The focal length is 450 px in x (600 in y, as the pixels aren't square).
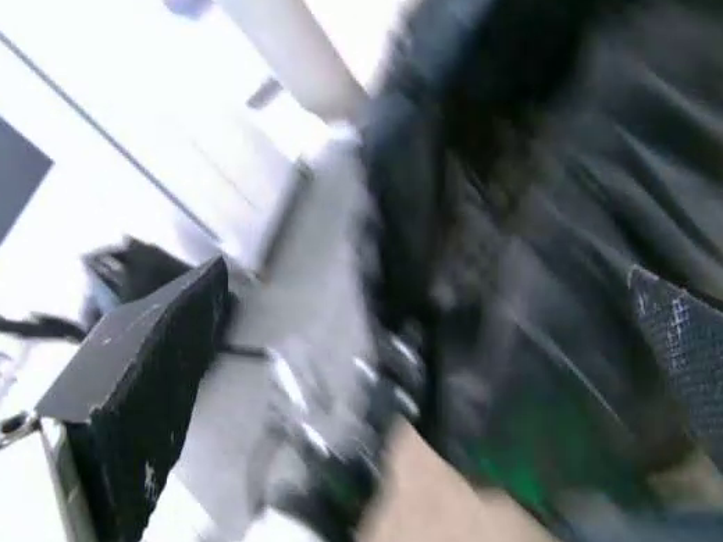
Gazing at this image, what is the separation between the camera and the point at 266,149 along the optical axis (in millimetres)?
1272

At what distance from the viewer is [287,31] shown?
1013 mm

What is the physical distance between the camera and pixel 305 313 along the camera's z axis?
3.618ft

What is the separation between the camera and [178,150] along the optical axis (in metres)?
1.148

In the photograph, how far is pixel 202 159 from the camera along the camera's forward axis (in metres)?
1.166

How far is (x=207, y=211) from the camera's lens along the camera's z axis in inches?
45.98
